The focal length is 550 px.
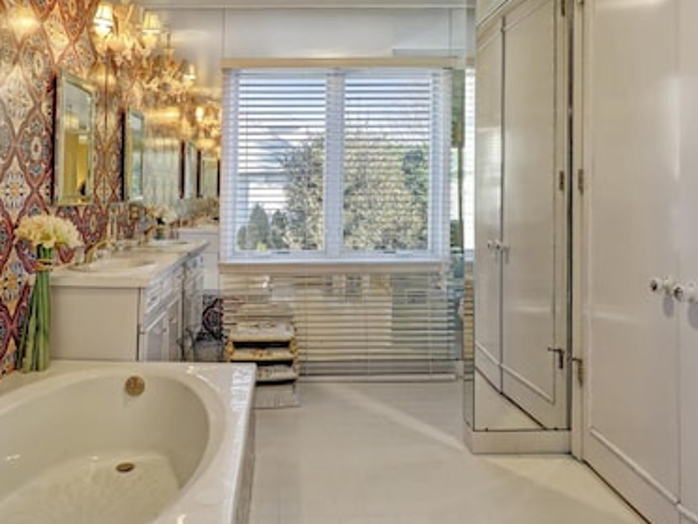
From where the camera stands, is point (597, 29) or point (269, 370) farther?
point (269, 370)

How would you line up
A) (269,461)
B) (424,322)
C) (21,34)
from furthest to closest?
(424,322), (269,461), (21,34)

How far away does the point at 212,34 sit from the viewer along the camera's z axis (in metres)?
3.54

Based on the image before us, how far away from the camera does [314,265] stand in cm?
376

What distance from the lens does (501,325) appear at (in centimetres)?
310

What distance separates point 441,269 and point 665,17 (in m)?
2.13

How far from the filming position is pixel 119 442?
7.61 ft

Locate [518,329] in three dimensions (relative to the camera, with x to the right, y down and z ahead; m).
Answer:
(0.87, 0.34, 3.05)

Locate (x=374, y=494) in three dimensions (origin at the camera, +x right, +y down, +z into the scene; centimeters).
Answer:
(9, 98, 249)

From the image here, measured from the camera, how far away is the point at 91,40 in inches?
116

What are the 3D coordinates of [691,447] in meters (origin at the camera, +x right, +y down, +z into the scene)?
(1.14, 0.62, 2.07)

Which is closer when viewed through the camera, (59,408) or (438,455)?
(59,408)

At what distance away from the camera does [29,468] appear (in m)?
2.06

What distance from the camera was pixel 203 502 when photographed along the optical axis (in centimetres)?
142

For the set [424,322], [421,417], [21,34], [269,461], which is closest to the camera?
[21,34]

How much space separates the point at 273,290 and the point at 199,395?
1.59 metres

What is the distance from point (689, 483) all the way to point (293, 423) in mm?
1823

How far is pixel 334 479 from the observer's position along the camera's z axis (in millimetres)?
2589

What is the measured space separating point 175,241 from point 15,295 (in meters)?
1.80

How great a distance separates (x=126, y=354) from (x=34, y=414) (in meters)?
0.50

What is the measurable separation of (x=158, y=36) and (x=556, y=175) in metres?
2.44

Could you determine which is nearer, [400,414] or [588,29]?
[588,29]

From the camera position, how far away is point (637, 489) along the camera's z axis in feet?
7.90
